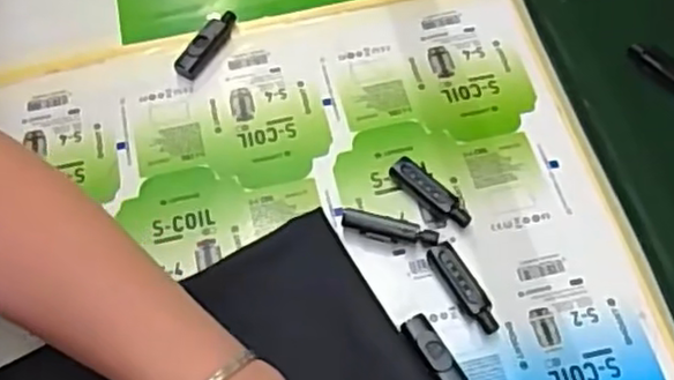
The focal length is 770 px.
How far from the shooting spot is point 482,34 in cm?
52.8

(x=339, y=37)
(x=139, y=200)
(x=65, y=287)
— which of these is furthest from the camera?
(x=339, y=37)

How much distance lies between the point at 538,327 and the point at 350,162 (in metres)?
0.149

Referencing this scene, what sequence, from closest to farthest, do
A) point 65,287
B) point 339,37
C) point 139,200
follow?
point 65,287
point 139,200
point 339,37

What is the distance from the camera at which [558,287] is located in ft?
1.431

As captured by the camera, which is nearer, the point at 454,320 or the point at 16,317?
the point at 16,317

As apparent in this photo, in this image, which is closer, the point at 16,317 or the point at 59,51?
the point at 16,317

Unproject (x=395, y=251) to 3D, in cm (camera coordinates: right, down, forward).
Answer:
(3.4, 3.6, 45.0)

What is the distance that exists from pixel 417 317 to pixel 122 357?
0.159m

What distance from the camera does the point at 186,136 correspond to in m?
0.495

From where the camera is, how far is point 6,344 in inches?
16.95

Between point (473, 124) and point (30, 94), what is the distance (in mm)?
293

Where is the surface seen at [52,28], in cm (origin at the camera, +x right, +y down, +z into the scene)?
(-20.1, -11.4, 54.3)

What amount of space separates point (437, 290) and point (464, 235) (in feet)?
0.125

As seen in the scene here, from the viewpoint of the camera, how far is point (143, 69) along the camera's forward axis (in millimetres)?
520

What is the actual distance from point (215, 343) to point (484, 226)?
0.184 m

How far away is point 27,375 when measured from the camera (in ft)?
1.305

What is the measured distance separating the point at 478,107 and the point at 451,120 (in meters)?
0.020

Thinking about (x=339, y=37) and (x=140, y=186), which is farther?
(x=339, y=37)

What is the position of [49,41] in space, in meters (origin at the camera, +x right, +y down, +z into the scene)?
(-0.200, -0.104, 0.536)

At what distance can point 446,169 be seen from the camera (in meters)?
0.475

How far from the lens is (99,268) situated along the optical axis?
13.54 inches

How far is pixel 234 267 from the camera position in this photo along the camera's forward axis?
0.435 meters
